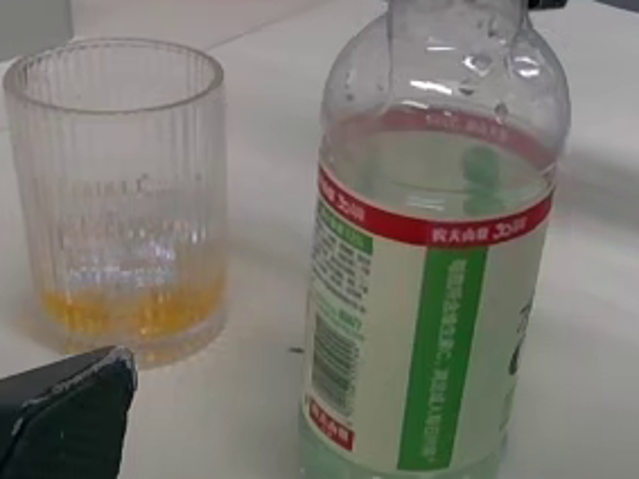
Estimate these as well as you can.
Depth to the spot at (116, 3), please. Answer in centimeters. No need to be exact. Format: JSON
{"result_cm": 65}

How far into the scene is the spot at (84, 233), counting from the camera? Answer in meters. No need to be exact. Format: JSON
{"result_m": 0.28}

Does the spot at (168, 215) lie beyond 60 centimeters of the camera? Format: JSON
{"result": false}

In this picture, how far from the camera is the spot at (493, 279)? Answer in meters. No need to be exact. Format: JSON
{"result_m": 0.21}

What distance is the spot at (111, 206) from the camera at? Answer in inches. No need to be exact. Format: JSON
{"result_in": 11}

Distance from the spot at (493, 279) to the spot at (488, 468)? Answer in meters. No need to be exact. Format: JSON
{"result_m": 0.07}

